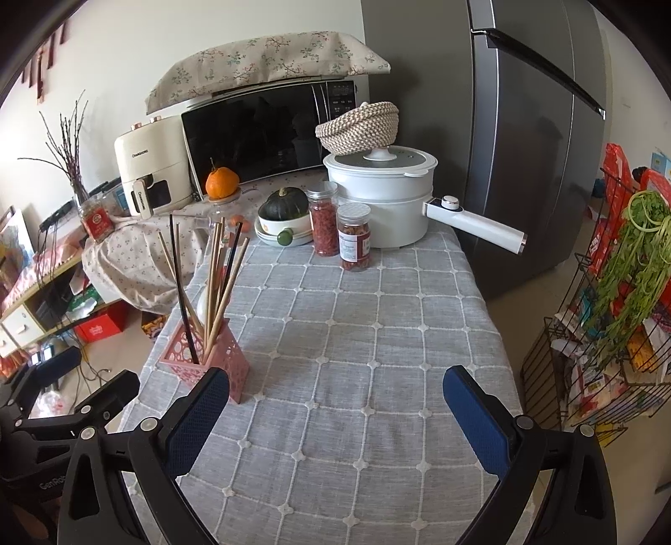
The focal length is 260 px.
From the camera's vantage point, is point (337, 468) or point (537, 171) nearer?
point (337, 468)

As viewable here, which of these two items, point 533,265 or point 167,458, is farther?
point 533,265

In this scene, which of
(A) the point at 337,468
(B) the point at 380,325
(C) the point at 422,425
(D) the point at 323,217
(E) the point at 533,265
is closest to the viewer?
(A) the point at 337,468

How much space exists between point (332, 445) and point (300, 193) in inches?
19.58

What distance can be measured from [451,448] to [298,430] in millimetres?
186

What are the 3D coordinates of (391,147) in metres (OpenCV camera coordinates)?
(0.123, -0.336, 0.512)

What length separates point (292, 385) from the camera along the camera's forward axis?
0.329 meters

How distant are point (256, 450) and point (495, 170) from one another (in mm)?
663

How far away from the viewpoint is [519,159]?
43.6cm

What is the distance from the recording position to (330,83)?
486 millimetres

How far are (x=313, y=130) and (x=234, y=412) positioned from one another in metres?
0.649

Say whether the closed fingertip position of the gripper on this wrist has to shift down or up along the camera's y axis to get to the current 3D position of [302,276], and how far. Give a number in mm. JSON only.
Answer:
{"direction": "up", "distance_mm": 71}

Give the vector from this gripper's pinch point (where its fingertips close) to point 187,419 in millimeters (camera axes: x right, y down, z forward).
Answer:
(-53, 6, -59)

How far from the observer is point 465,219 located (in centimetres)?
41.6

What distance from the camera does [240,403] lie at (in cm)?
31.1

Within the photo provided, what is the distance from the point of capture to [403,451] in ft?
0.819

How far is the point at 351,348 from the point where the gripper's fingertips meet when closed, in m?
0.242

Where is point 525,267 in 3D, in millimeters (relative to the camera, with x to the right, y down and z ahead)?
(671, -99, 742)

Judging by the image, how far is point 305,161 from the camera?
2.065 feet

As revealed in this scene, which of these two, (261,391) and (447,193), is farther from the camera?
(447,193)

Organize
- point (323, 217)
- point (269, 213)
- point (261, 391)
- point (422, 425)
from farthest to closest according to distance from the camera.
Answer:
point (269, 213) → point (323, 217) → point (261, 391) → point (422, 425)

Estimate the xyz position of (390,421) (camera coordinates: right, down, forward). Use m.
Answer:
(0.064, 0.153, 0.280)

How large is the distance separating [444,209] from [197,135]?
1.929 ft

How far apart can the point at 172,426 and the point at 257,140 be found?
2.170ft

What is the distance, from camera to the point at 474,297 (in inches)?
16.08

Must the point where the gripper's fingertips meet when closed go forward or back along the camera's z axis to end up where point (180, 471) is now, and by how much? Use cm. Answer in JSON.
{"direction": "back", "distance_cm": 7.2}

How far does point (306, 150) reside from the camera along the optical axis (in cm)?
60.8
